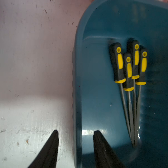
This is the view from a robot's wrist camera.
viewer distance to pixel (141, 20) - 13 cm
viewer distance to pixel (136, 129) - 19 cm
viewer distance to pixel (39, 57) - 12 cm
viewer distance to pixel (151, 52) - 18 cm
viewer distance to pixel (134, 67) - 17 cm
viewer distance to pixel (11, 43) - 11 cm
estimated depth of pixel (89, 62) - 15 cm
